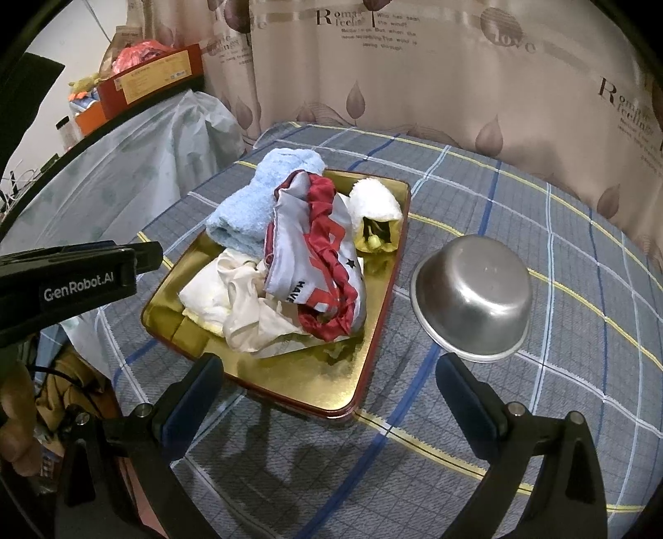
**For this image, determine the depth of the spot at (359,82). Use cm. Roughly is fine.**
Roughly 41 cm

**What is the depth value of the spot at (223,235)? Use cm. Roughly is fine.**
Roughly 19 cm

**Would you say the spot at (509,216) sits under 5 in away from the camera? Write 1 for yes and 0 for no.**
0

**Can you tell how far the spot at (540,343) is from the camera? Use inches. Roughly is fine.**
Roughly 7 in

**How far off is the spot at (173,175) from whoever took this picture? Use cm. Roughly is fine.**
Roughly 62 cm

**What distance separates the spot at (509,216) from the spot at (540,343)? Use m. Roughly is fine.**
Roughly 0.19 m

